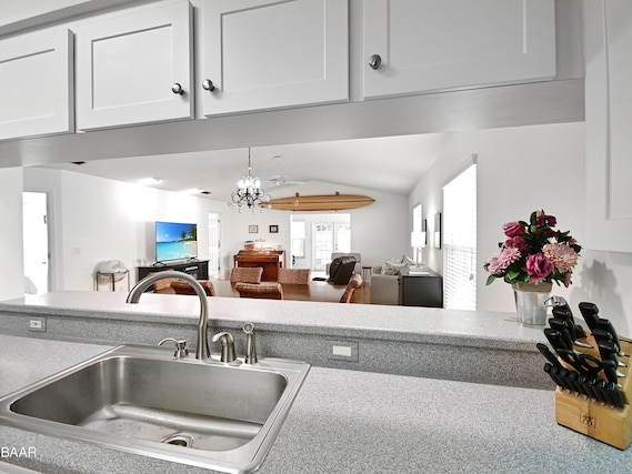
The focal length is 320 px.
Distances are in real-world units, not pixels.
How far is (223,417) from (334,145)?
156 inches

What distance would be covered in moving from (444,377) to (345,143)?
3.69 metres

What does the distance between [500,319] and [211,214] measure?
8.70 meters

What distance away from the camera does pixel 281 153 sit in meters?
5.28

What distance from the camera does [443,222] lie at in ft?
14.2

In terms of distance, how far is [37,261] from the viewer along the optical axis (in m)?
4.68

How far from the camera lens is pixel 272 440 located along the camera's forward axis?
2.36ft

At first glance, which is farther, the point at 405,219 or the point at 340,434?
the point at 405,219

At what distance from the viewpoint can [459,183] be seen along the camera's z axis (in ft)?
12.1

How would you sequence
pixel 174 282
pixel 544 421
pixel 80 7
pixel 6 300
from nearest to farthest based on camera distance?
pixel 544 421, pixel 80 7, pixel 6 300, pixel 174 282

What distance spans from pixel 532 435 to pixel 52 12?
1.87m

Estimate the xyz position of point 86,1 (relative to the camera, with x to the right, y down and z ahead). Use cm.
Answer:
(-76, -77, 103)

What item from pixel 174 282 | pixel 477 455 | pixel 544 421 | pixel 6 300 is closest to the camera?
pixel 477 455

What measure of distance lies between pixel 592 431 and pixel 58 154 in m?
2.03

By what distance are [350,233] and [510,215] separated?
7049mm

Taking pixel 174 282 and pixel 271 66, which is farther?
pixel 174 282

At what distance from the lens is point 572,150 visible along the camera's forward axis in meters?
1.41

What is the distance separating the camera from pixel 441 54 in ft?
2.76

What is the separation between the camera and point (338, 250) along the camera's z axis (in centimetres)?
977

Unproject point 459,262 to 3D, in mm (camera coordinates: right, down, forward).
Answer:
(1582, 283, 3674)

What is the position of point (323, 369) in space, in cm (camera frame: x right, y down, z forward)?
(3, 46, 113)

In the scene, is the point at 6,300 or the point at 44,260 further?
the point at 44,260

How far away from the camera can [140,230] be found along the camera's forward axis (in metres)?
6.36
